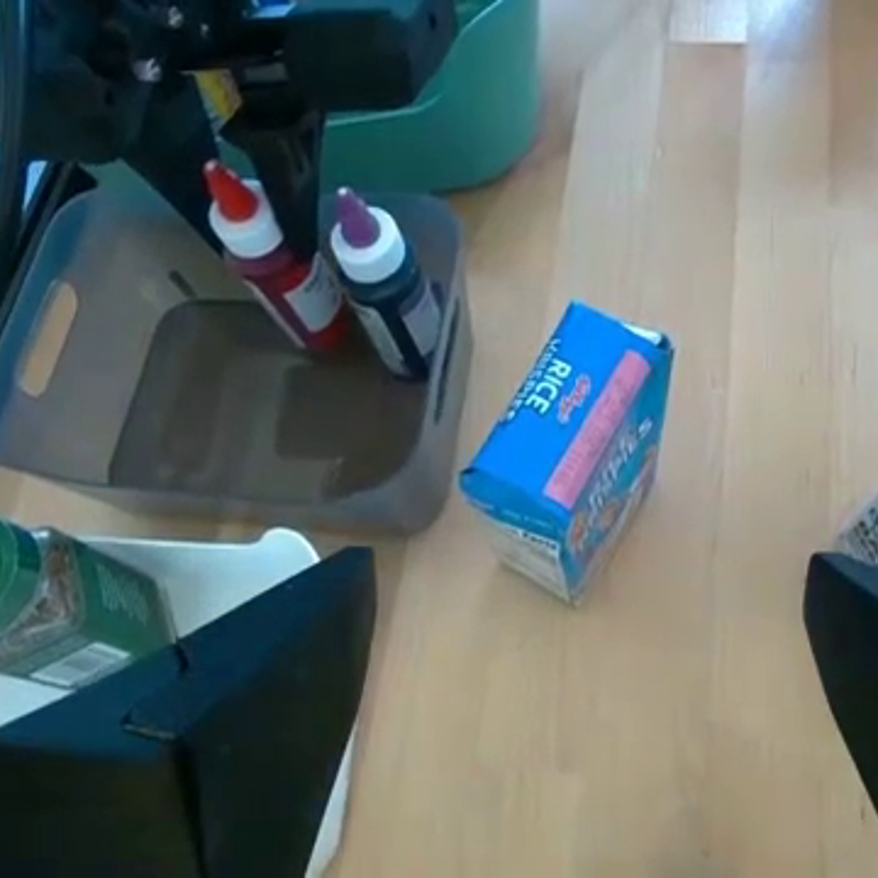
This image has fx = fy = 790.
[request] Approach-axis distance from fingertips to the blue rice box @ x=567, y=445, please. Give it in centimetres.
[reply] 12.9 cm
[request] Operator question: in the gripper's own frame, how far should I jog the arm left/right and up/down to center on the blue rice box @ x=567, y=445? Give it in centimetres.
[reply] 0.5 cm right / 2.6 cm down
